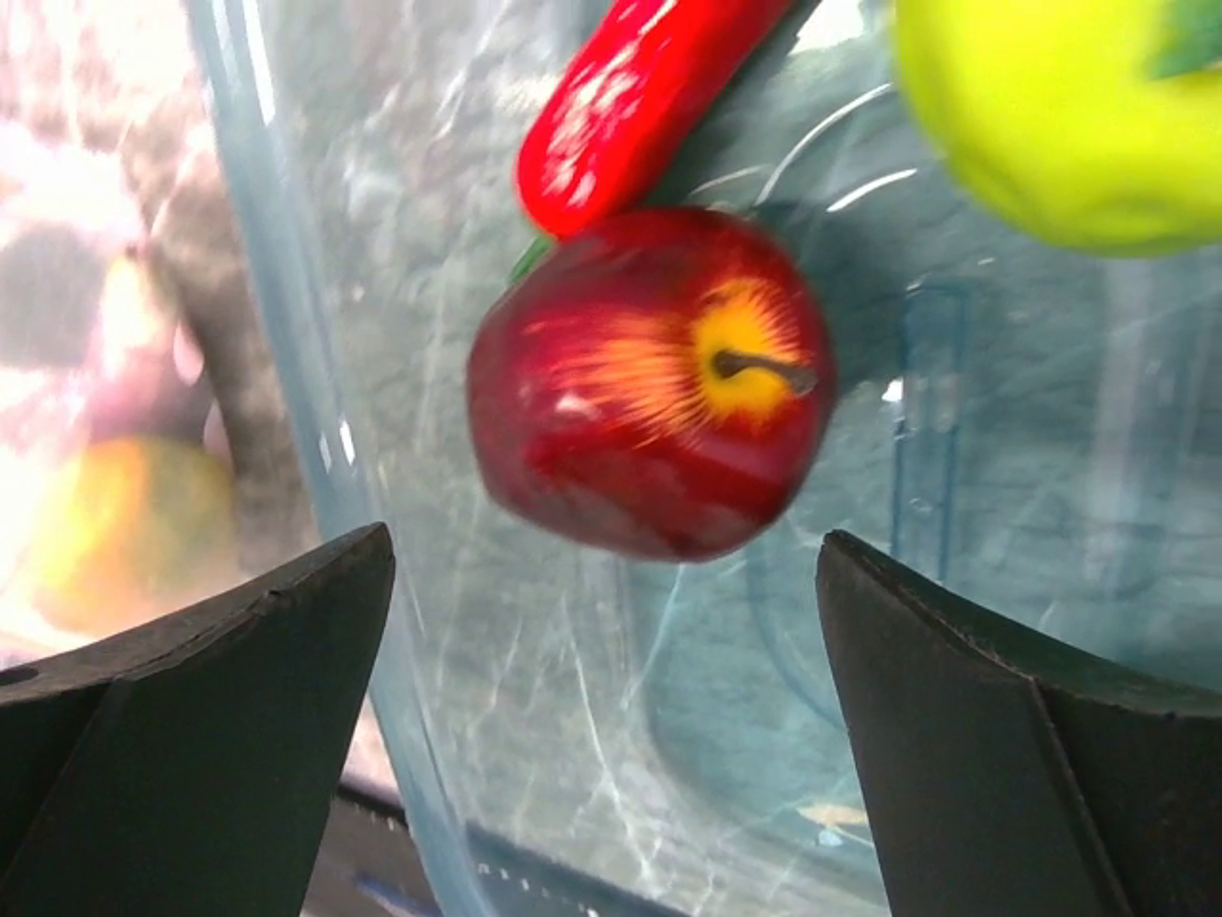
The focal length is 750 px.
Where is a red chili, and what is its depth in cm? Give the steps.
Location: (631, 96)
Edge pixels: (580, 49), (688, 132)
Size in pixels = sqrt((688 - 580)^2 + (132 - 49)^2) = 136 px
Real size: about 2.8 cm
Distance = focal length * real size / size in pixels = 750 * 2.8 / 136 = 15.4 cm
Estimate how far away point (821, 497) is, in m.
0.20
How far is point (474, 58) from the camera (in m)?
0.20
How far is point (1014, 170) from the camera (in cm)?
9.7
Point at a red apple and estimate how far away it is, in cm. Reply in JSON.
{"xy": [652, 383], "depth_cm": 12.9}
